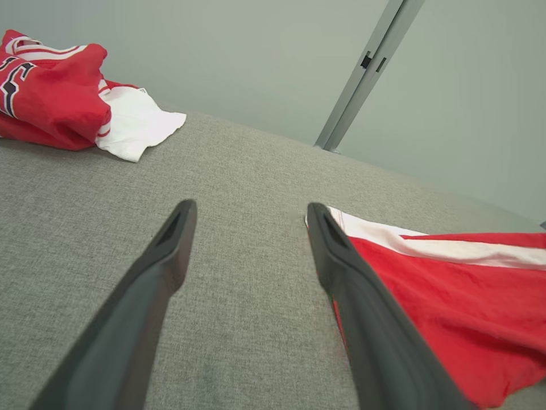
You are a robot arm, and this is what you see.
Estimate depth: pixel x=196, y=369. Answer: That's 15.3 centimetres.
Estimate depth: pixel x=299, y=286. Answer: That's 21.8 centimetres.
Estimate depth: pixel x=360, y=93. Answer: That's 69.9 centimetres.
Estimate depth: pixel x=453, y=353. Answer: That's 22.3 centimetres.
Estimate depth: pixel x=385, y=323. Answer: That's 7.0 centimetres.
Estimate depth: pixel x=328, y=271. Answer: That's 9.0 centimetres.
